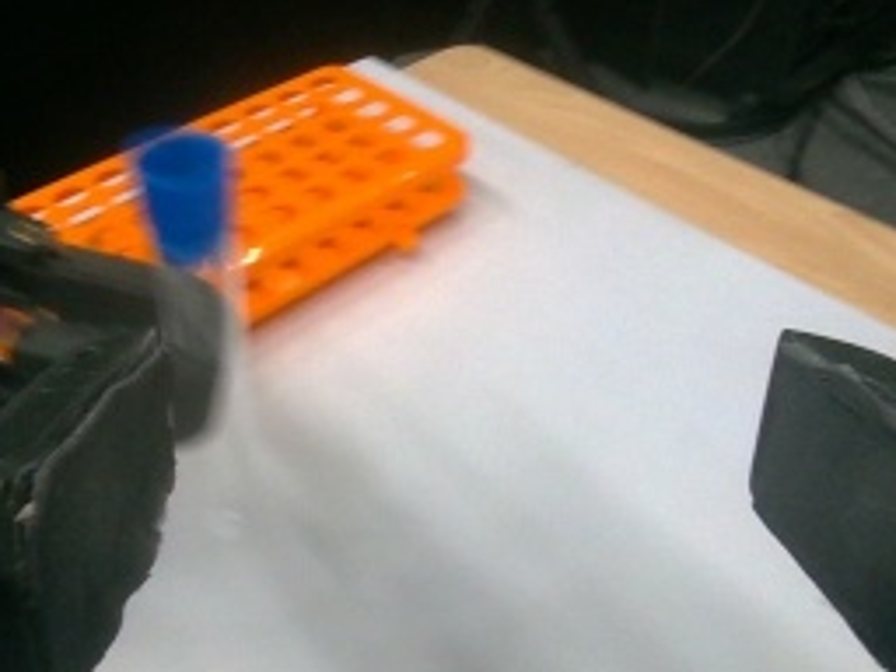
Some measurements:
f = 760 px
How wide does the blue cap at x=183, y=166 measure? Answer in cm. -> 1.3 centimeters
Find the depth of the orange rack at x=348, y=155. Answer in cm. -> 38.3 centimeters
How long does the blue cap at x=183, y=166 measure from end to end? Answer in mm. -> 22 millimeters
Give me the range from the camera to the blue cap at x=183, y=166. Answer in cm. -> 12.1 centimeters
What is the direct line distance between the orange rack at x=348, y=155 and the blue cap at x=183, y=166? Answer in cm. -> 27.0 centimeters
